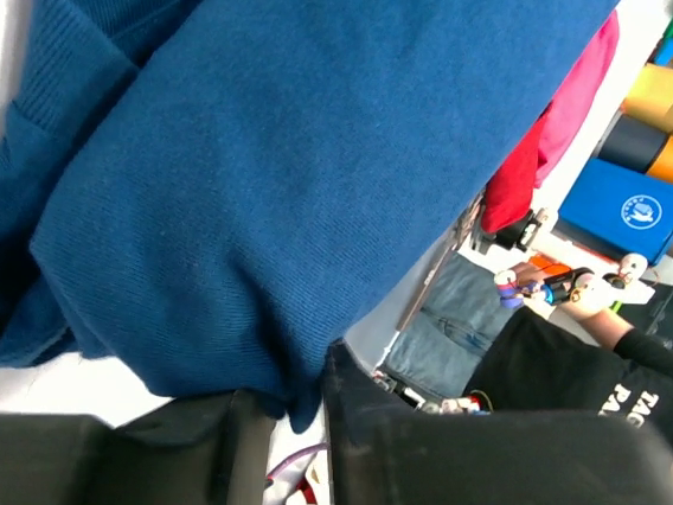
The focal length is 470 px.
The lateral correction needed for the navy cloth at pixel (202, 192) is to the left.
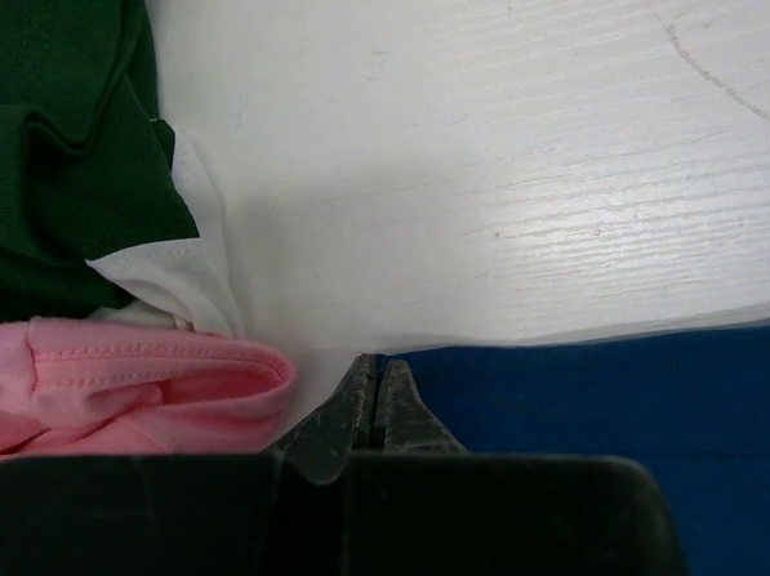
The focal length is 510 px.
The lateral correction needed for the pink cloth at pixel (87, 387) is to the left.
